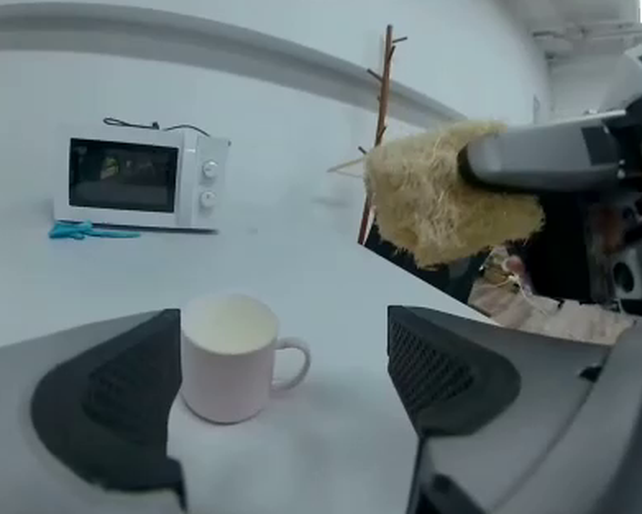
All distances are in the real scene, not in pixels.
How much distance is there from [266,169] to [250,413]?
1.02 m

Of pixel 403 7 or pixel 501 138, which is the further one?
pixel 403 7

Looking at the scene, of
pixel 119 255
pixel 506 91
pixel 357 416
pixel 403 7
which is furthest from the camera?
pixel 506 91

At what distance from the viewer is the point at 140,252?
0.43 m

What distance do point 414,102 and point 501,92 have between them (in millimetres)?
1090

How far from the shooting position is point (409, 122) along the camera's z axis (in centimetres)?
135.1

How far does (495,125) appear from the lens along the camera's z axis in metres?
0.11

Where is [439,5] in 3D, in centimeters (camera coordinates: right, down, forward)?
(83.8, -149.5, 99.7)

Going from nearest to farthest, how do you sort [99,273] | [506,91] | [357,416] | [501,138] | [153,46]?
[501,138]
[357,416]
[99,273]
[153,46]
[506,91]

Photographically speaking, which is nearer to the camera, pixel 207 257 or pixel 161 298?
pixel 161 298

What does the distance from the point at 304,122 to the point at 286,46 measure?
358mm

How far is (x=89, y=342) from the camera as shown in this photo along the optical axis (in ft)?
0.15

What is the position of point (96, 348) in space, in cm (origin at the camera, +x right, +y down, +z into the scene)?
(-5.1, 2.5, 4.5)

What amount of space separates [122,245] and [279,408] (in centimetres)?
45.2

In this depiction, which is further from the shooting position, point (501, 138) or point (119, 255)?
point (119, 255)

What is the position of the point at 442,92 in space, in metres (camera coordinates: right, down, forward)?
(0.791, -0.953, 1.247)

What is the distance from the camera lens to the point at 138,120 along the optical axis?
0.71 metres

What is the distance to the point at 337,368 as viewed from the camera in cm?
29.8

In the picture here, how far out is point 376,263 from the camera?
61.6 centimetres

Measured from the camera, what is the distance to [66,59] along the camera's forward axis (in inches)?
17.60

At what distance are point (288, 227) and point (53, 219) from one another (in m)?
0.66

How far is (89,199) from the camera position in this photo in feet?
1.37

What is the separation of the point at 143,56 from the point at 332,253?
1038mm
